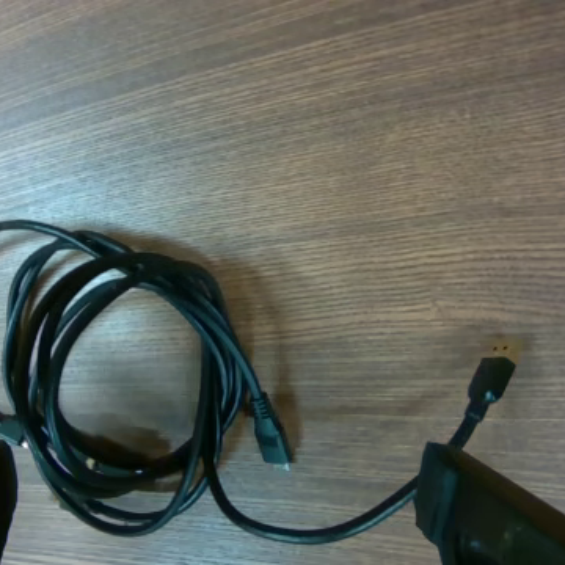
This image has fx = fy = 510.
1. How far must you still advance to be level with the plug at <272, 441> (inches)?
5.1
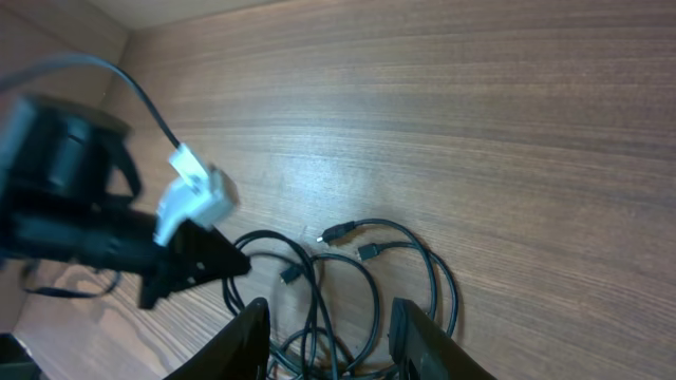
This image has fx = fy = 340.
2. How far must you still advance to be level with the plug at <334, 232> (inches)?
11.2
